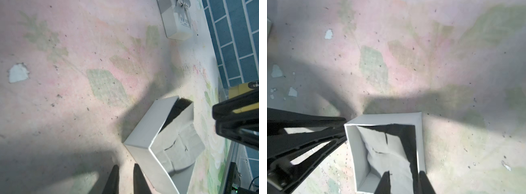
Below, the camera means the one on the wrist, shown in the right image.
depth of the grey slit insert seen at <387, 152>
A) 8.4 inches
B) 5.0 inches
B

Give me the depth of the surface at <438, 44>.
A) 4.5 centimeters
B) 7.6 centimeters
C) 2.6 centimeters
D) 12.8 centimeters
D

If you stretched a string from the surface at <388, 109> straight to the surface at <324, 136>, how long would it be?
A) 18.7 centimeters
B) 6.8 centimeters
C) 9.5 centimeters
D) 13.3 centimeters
B

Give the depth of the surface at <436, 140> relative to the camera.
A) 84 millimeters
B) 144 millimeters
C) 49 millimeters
B

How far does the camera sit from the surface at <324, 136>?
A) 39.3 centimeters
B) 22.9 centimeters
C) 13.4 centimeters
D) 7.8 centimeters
C

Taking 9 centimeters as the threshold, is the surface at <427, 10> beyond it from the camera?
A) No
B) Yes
B

